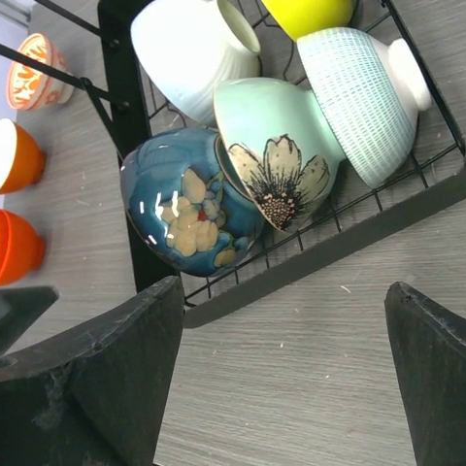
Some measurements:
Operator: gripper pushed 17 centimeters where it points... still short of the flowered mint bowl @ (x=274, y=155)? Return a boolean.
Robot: false
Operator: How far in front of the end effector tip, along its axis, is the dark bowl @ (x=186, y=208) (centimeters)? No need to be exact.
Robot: 12 centimeters from the fingertips.
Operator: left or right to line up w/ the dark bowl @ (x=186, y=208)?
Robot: The dark bowl @ (x=186, y=208)? left.
